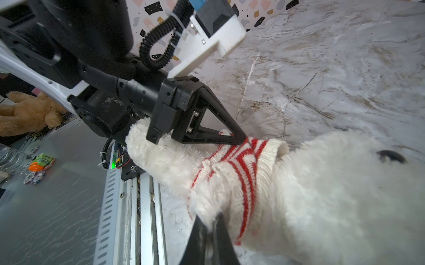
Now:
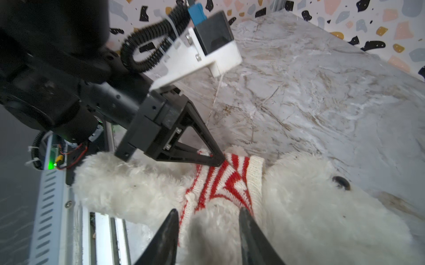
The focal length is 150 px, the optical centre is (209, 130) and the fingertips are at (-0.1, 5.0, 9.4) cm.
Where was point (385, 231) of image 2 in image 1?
out of view
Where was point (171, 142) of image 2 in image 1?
[192, 126]
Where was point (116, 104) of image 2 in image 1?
[143, 98]
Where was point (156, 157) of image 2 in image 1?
[181, 140]
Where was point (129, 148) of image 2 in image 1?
[156, 131]
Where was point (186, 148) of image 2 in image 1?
[208, 130]
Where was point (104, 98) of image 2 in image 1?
[135, 95]
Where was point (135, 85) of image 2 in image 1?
[156, 79]
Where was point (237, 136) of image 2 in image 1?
[267, 131]
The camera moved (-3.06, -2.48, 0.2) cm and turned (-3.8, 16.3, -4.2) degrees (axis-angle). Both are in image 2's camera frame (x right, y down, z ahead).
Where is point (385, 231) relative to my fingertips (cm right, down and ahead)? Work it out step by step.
Match in image 1: out of view, so can't triangulate
Depth ≈ 11.4 cm
Right of the camera ≈ 13.4 cm
Down from the camera ≈ 7.3 cm
From the fingertips = (right, down, depth) − fingertips = (13.4, 7.3, 11.4) − (-0.1, 5.0, 9.4) = (13.5, 2.3, 2.0) cm
Between the fingers? no
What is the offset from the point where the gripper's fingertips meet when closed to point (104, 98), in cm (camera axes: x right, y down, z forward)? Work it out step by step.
Match in image 1: (135, 95)
Lens distortion: small
Corrected for the turn = (135, 95) rotated by (3.8, -16.3, 4.2) degrees = (73, 67)
Shift in x = 73 − 104 = -31 px
Pixels from centre = 73 − 209 = -136 px
Depth = (focal length × move right − pixels from centre × move ahead) ÷ shift = (150 × (-3.06) − (-136) × 0.2) ÷ (-31) = (-459 − (-27.2)) ÷ (-31) = -431.8 ÷ (-31) = 13.9 cm
Right of the camera ≈ -9.7 cm
Down from the camera ≈ -2.8 cm
From the fingertips = (right, down, depth) − fingertips = (-9.7, -2.8, 13.9) − (-0.1, 5.0, 9.4) = (-9.6, -7.8, 4.5) cm
Between the fingers? no
